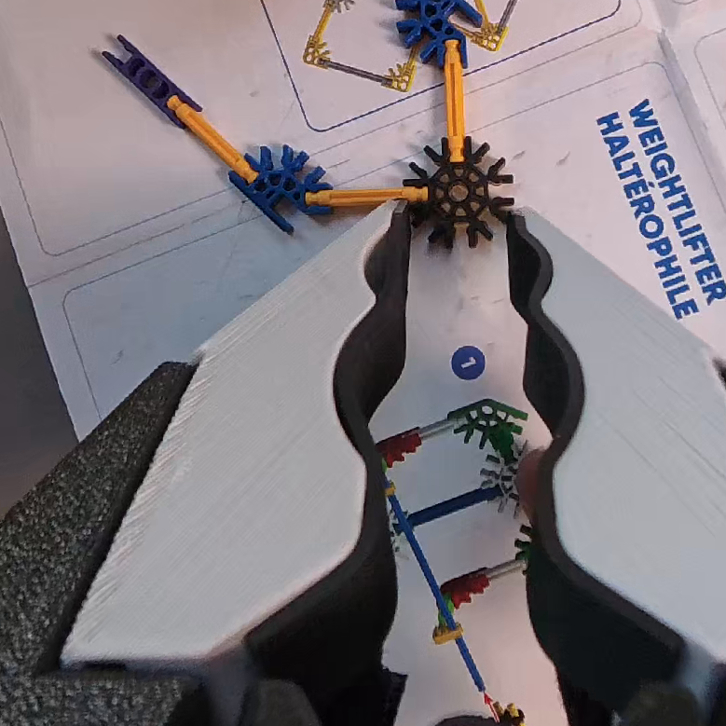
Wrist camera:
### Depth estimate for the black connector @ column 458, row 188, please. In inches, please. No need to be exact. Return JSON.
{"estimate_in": 6}

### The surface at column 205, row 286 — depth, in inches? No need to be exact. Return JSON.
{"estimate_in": 6}

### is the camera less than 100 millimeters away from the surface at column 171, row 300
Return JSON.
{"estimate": false}

